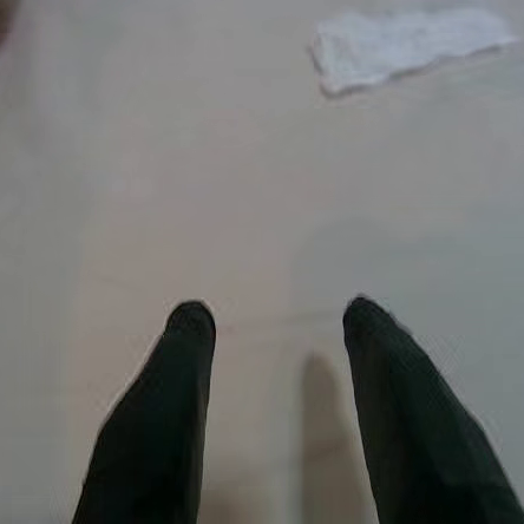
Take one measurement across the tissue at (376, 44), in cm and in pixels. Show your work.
Physical size ≈ 8.9 cm
Edge pixels: (314, 64), (486, 10)
Apparent size = √((486 − 314)² + (64 − 10)²) = 180 px
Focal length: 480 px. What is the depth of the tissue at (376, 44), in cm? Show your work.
Depth = focal length × physical size / apparent size = 480 × 8.9 / 180 = 23.7 cm
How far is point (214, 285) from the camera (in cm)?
16.9
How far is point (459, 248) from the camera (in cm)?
15.7
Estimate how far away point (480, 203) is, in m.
0.17
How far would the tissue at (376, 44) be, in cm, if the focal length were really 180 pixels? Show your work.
Depth = focal length × physical size / apparent size = 180 × 8.9 / 180 = 8.9 cm
